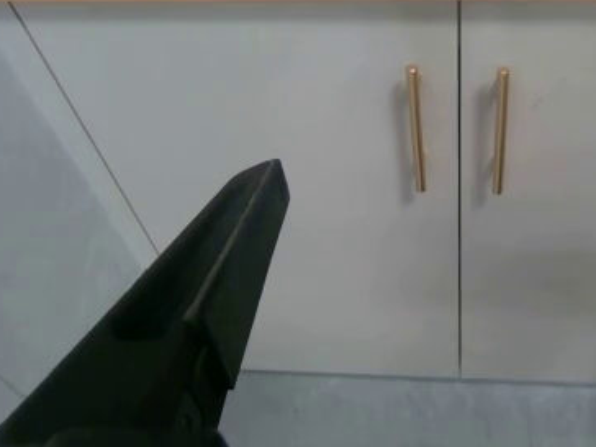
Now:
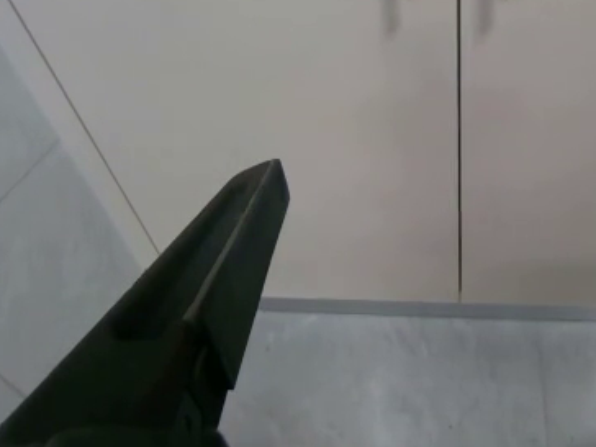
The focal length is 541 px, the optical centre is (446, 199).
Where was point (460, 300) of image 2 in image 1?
[460, 373]
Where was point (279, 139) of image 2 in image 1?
[315, 269]
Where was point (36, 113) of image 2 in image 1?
[124, 253]
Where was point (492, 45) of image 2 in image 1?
[485, 212]
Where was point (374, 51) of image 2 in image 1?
[393, 215]
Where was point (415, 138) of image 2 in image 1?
[424, 268]
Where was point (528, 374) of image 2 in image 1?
[517, 432]
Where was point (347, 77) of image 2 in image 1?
[372, 231]
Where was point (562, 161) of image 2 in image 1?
[542, 283]
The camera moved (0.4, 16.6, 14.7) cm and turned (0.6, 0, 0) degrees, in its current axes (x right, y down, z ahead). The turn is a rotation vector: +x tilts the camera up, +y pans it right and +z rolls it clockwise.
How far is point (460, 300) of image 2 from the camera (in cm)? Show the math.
Match in image 1: (460, 373)
Lens distortion: small
Without the rotation = (460, 373) rotated by (-0.6, 0, 0) degrees = (460, 379)
Parallax in y = 379 - 300 = 79 px
Pixels from centre = 379 - 199 = 180 px
Depth = (focal length × move down - pixels from centre × move ahead) / parallax = (541 × 16.6 - 180 × 14.7) / 79 = (8980.6 - 2646) / 79 = 6334.6 / 79 = 80.2 cm
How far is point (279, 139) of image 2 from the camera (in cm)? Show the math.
Match in image 1: (315, 269)
Lens distortion: small
Without the rotation = (315, 269) rotated by (-0.6, 0, 0) degrees = (315, 275)
Parallax in y = 275 - 139 = 136 px
Pixels from centre = 275 - 199 = 76 px
Depth = (focal length × move down - pixels from centre × move ahead) / parallax = (541 × 16.6 - 76 × 14.7) / 136 = (8980.6 - 1117.2) / 136 = 7863.4 / 136 = 57.8 cm
